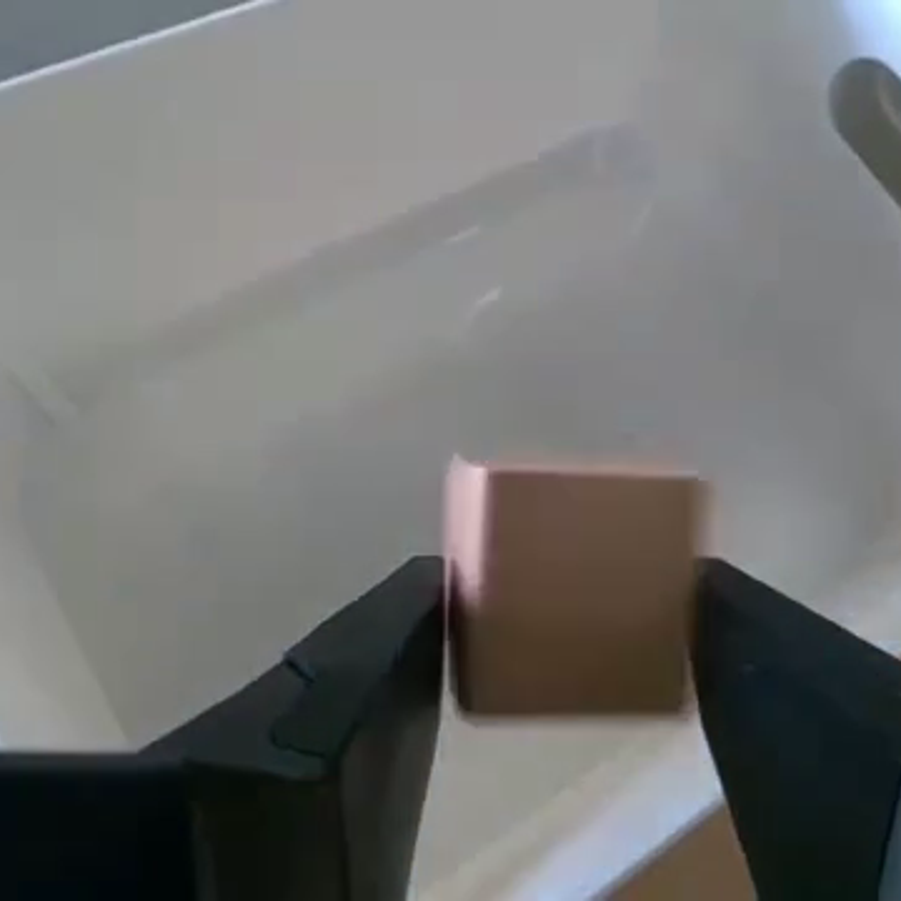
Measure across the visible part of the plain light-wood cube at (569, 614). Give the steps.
True size ~ 2.9 cm
Edges: (565, 715), (577, 463)
Size in pixels = sqrt((577 - 565)**2 + (715 - 463)**2) = 252 px
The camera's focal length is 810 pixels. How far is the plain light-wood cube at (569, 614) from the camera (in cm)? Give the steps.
Depth = focal length * true size / size in pixels = 810 * 2.9 / 252 = 9.3 cm
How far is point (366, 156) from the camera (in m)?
0.17
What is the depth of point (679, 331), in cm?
21.0
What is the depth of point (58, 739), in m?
0.15
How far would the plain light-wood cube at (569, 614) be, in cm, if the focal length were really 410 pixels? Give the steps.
Depth = focal length * true size / size in pixels = 410 * 2.9 / 252 = 4.7 cm
